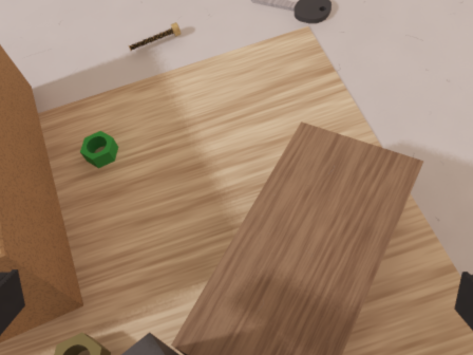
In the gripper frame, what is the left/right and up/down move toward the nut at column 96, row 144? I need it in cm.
7.5 centimeters to the left and 0.9 centimeters up
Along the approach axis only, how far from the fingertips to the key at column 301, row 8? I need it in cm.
18.9 centimeters
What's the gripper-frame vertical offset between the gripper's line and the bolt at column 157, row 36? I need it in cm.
6.4 centimeters up
